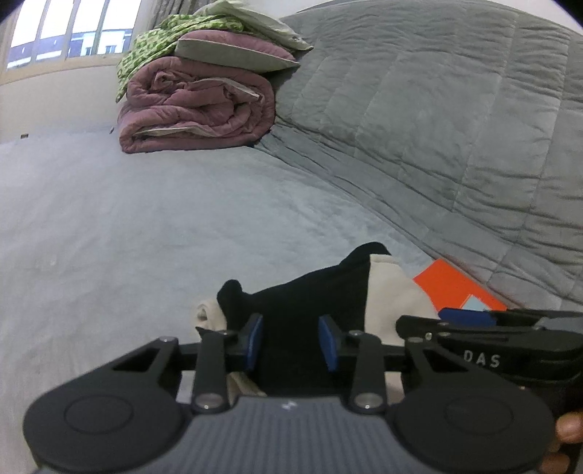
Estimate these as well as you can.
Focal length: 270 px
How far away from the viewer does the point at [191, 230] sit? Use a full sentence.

The point at [191, 230] is at a depth of 36.1 cm.

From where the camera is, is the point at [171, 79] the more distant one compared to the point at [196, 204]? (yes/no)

Yes

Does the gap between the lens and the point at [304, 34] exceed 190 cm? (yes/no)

No

